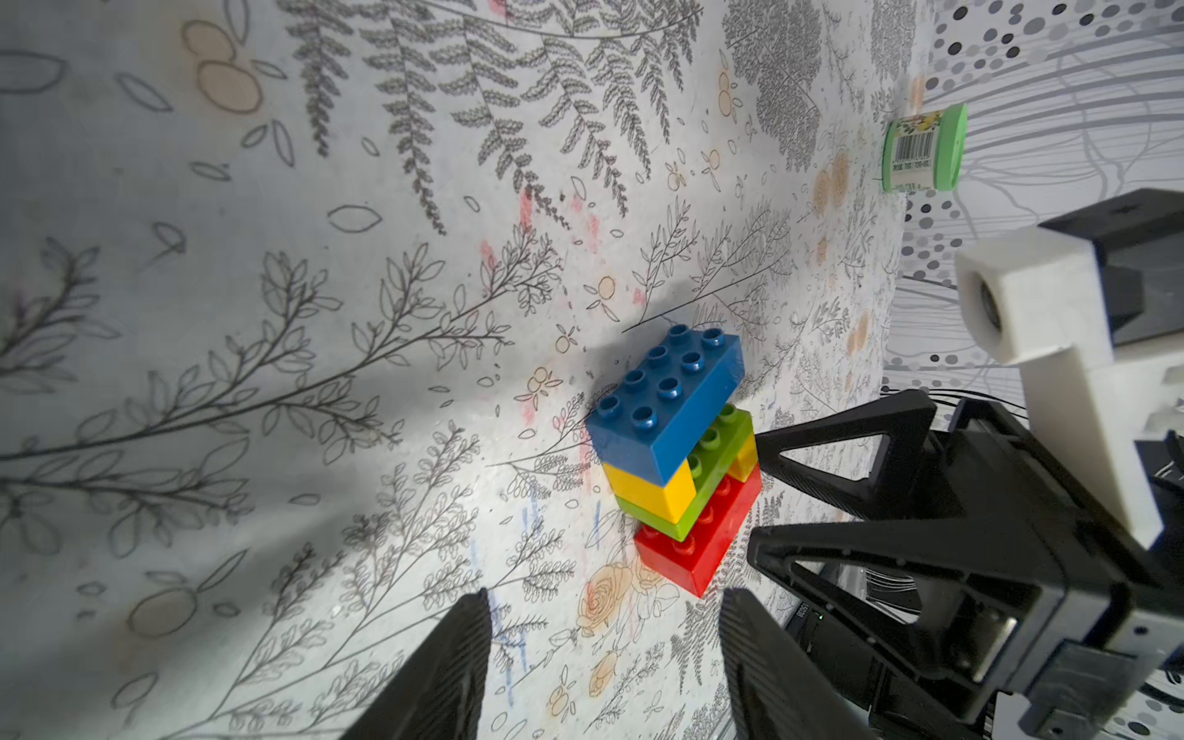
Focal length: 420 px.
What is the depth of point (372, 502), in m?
0.105
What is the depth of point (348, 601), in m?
0.105
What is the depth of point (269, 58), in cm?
7.9
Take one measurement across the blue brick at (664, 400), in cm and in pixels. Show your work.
True size ≈ 6.8 cm
Edges: (616, 467), (718, 328)
Size in the image = √((718 − 616)² + (467 − 328)²) = 172 px
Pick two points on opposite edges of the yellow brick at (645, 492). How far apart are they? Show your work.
True size ≈ 3.3 cm
Edges: (614, 494), (695, 491)
Size in the image = √((695 − 614)² + (494 − 491)²) = 81 px
